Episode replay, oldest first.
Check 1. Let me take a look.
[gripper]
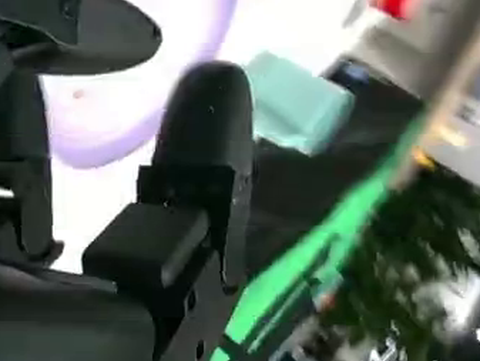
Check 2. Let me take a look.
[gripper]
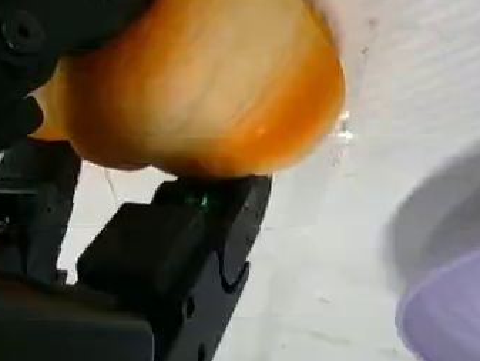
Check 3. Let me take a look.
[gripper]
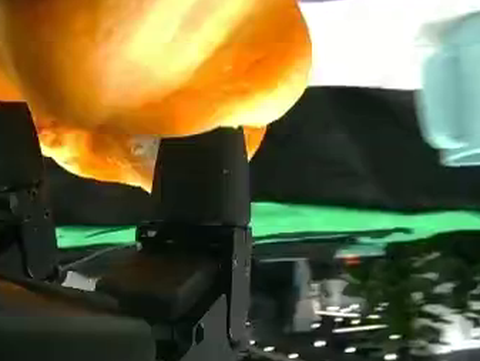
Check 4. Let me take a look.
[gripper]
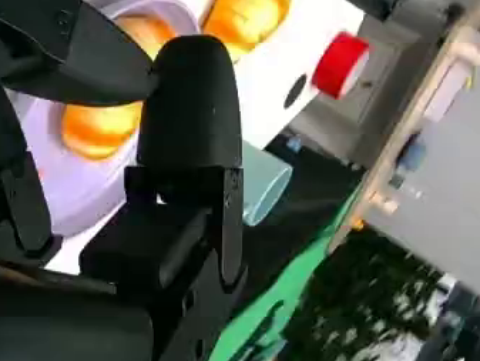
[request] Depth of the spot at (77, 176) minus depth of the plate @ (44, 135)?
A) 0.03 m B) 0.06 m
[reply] B
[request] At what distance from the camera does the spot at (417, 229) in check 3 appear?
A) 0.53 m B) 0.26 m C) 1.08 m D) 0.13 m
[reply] C
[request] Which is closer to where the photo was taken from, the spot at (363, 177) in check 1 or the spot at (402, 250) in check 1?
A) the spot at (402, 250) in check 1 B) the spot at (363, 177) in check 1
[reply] B
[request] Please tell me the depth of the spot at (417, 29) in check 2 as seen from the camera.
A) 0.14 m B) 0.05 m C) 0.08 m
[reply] A
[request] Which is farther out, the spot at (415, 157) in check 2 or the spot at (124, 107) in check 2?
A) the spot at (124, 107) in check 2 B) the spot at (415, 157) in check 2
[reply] B
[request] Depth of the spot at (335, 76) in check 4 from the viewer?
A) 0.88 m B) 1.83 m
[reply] A
